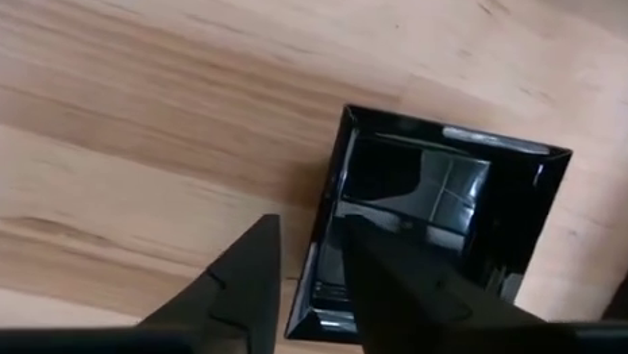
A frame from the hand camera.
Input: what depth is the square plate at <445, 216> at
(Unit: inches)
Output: 4.7
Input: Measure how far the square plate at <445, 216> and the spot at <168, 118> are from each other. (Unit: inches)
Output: 3.0
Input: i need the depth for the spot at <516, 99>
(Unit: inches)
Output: 4.9
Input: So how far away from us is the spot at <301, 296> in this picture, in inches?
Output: 4.4
